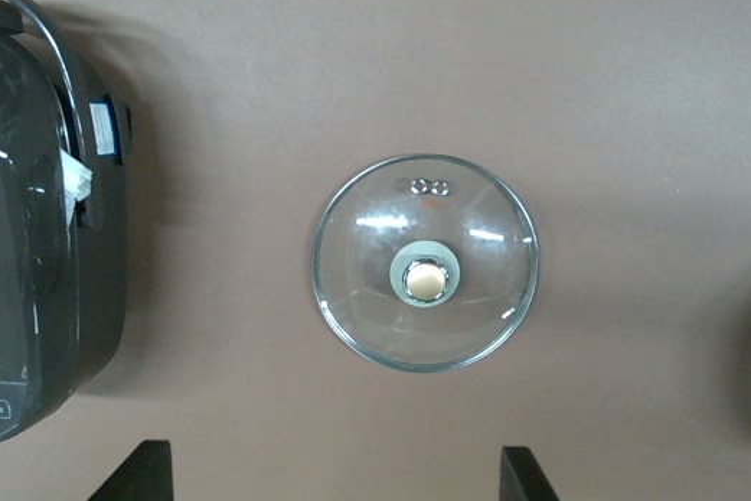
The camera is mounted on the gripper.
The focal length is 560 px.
how much to move the arm left or right and up or down so it lines up with the lid at [427, 243]
Approximately 6.5cm right and 4.8cm up.
I want to know how far the lid at [427, 243] is from the camera.
Its depth is about 56.5cm.
